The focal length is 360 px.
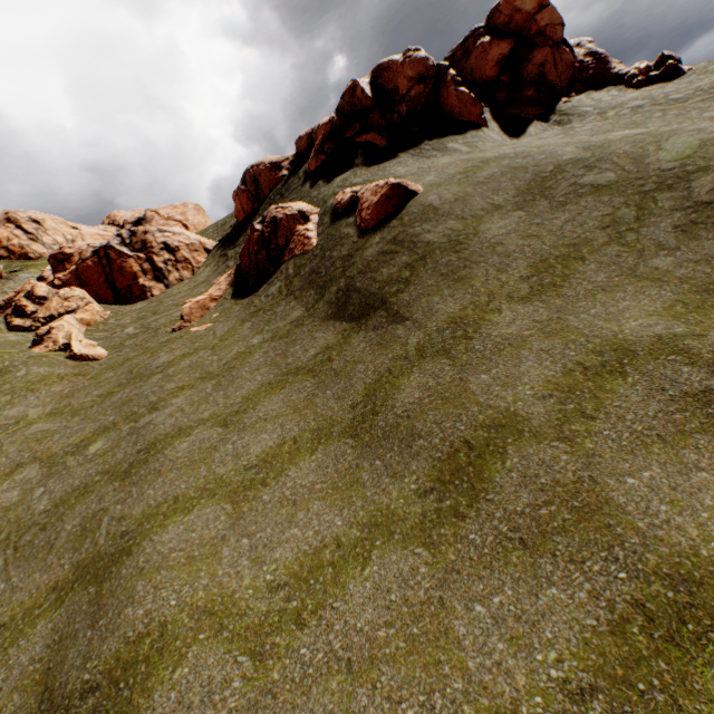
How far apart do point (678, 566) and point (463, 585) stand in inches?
107

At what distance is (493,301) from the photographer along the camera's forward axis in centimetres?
979

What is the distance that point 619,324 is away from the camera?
26.0ft

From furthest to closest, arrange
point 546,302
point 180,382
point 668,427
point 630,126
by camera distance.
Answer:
1. point 630,126
2. point 180,382
3. point 546,302
4. point 668,427

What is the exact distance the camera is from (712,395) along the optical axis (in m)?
6.18

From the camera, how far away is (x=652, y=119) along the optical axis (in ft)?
57.2

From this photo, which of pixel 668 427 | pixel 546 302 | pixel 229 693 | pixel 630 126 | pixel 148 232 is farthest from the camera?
pixel 148 232

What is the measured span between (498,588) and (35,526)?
11948 millimetres

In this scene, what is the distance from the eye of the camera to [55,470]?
11750 mm

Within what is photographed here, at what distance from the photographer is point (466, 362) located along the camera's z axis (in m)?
8.54

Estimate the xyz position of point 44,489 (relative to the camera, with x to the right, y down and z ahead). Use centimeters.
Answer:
(-971, 410, 1108)

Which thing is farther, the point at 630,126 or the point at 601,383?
the point at 630,126

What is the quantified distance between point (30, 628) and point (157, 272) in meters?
26.1

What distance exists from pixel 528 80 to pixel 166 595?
33902 millimetres

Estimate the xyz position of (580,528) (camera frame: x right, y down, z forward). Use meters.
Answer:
(3.26, 2.49, 5.20)

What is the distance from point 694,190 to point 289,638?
14658 mm

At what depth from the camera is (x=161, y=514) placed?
317 inches

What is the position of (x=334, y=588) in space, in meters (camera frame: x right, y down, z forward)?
(-0.37, 3.72, 5.74)

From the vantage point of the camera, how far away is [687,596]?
14.0ft

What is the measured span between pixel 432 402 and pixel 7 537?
12.2 meters

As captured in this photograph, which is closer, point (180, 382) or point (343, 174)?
point (180, 382)

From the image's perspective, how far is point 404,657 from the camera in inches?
185

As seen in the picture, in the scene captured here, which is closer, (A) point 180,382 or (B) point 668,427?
(B) point 668,427
